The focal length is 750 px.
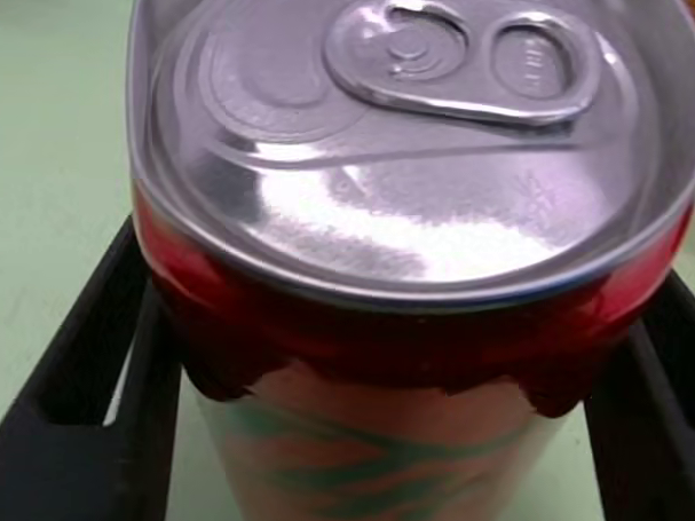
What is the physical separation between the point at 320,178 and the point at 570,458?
141 millimetres

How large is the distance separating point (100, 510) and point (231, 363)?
0.90 inches

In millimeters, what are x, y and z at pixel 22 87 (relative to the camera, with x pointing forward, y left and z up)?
(279, 127, 67)

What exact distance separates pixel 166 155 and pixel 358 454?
4.3 centimetres

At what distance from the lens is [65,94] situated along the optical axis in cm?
27.5

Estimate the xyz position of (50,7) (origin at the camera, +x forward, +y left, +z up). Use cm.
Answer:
(30.4, 12.6, 10.8)

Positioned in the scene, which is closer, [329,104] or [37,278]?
[329,104]

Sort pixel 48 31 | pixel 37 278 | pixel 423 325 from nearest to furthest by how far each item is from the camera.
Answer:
1. pixel 423 325
2. pixel 37 278
3. pixel 48 31

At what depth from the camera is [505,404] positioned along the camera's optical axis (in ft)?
0.284

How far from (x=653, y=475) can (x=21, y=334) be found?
18.9cm

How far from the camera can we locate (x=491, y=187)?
8.0 cm

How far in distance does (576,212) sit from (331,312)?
0.028 m

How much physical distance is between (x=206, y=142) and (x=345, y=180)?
1.6 cm

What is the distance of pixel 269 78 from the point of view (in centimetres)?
8.7

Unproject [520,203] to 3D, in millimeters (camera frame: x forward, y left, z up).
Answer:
(79, -18, 6)

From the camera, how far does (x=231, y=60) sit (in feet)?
0.289

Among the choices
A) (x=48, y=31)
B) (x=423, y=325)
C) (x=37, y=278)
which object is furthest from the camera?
(x=48, y=31)

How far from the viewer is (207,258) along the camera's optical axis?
0.077 metres

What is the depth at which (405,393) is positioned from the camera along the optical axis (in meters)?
0.080

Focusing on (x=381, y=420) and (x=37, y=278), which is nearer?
(x=381, y=420)

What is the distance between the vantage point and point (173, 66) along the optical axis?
8.8cm

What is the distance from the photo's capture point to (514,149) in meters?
0.083
